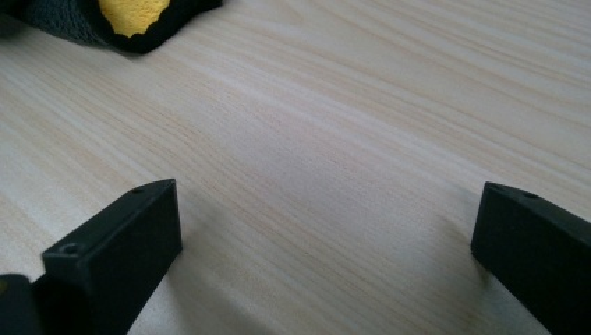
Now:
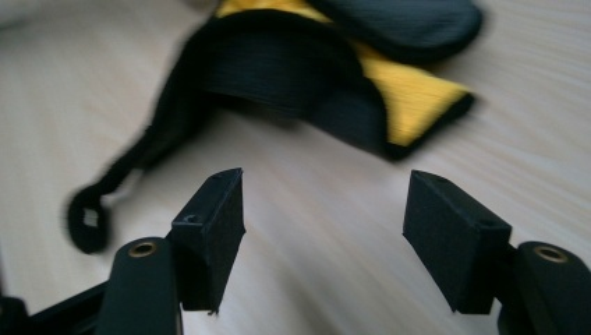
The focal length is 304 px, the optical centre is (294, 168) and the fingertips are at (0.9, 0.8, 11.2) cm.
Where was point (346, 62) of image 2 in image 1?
out of view
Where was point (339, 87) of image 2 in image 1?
out of view
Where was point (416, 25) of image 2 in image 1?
out of view
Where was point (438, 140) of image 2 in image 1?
[195, 24]
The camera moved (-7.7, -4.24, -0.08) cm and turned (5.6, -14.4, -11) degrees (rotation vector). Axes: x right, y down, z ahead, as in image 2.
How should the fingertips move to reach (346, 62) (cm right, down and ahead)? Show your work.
In image 1: out of view, so can't triangulate
Depth by eye ~ 15.9 cm
Right of the camera = (x - centre x) * depth / focal length = (346 - 294) * 15.9 / 304 = 2.7 cm
Down from the camera = (y - centre y) * depth / focal length = (62 - 168) * 15.9 / 304 = -5.5 cm
Offset = (right, down, depth) - fingertips = (2.7, -5.5, 15.9) - (0.9, 0.8, 11.2) = (1.8, -6.3, 4.7) cm
Would the fingertips close on that exact spot? no
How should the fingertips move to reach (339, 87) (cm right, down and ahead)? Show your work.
In image 1: out of view, so can't triangulate
Depth by eye ~ 17.1 cm
Right of the camera = (x - centre x) * depth / focal length = (339 - 294) * 17.1 / 304 = 2.5 cm
Down from the camera = (y - centre y) * depth / focal length = (87 - 168) * 17.1 / 304 = -4.6 cm
Offset = (right, down, depth) - fingertips = (2.5, -4.6, 17.1) - (0.9, 0.8, 11.2) = (1.6, -5.4, 5.9) cm
Would the fingertips close on that exact spot? no
